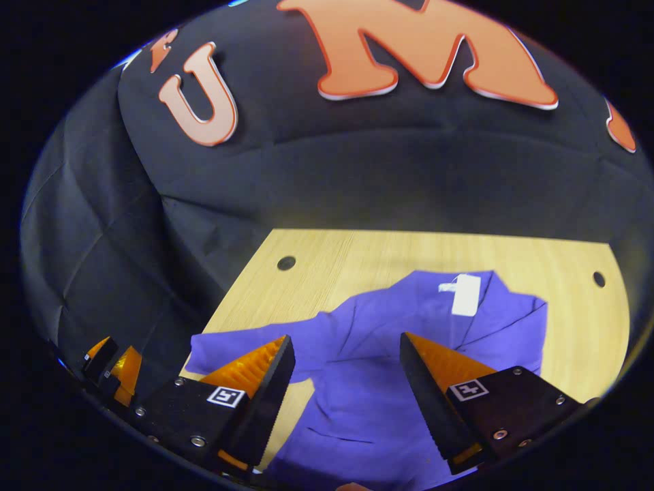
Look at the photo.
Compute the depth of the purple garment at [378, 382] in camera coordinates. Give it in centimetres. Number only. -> 25.9
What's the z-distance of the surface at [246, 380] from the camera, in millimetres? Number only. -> 86
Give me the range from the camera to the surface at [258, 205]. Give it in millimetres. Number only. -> 607
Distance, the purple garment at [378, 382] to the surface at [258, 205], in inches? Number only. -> 22.5
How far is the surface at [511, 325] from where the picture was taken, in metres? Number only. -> 0.258
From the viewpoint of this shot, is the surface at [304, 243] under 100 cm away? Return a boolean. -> true
